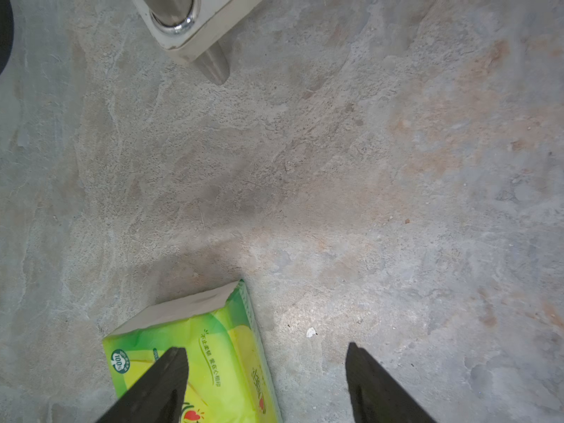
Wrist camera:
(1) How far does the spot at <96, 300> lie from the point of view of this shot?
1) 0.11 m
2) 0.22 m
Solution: 2
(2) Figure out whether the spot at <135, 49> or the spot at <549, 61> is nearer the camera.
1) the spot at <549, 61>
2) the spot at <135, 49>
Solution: 1
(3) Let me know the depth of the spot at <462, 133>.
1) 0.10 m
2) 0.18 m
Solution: 2
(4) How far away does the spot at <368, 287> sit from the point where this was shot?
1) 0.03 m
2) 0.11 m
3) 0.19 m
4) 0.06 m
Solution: 3
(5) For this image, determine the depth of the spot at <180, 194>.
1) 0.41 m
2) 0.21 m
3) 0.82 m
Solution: 2
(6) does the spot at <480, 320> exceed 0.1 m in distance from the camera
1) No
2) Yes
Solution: 2
